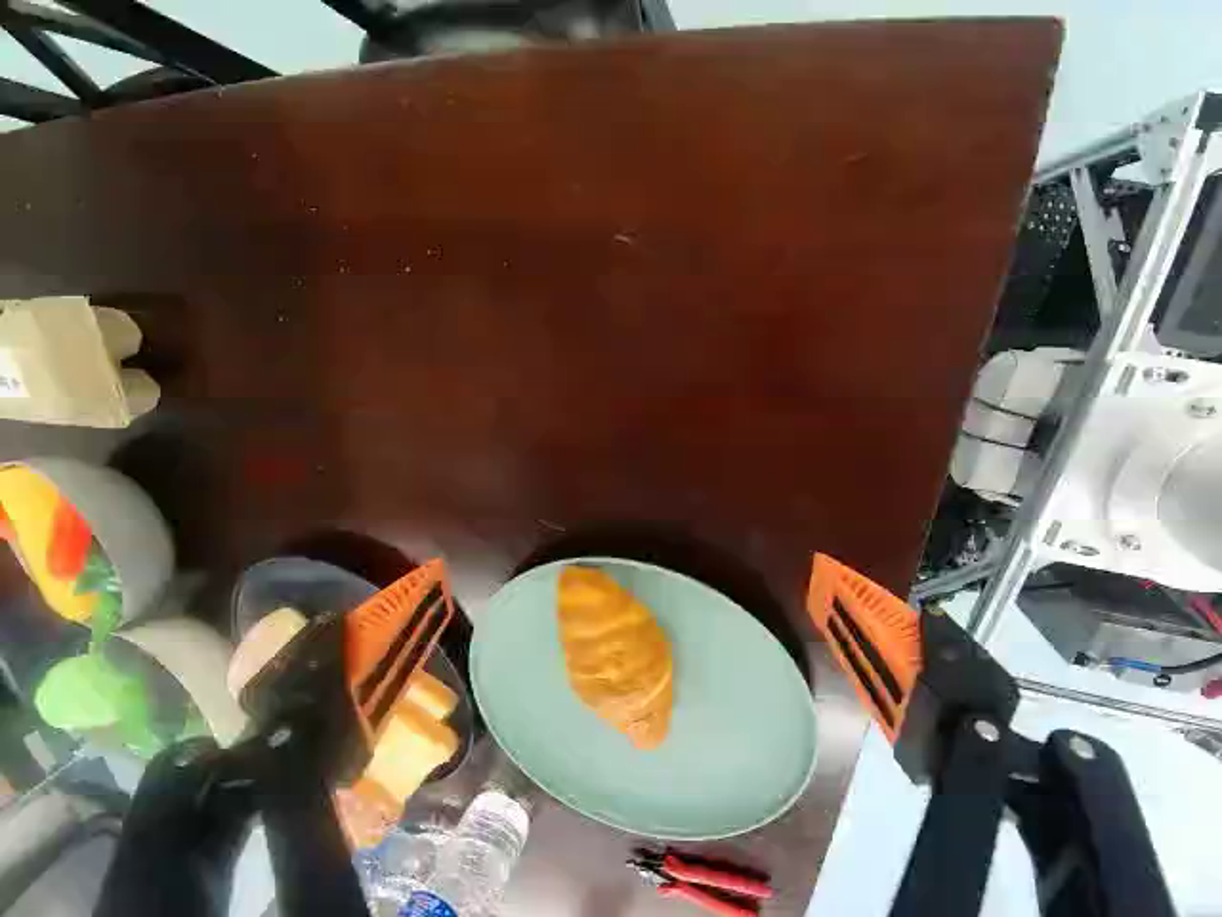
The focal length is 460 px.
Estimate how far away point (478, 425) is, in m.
0.29
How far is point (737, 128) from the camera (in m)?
0.20
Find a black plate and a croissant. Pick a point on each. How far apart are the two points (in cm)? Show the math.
Black plate: at (306, 589), depth ≈ 38.4 cm
Croissant: at (615, 656), depth ≈ 27.4 cm
Difference in the image plane ≈ 26.5 cm
Depth difference = 38.4 - 27.4 = 11.0 cm
Distance = √(difference in the image plane² + depth difference²) = √(26.5² + 11.0²) = 28.7 cm
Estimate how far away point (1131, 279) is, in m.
0.34
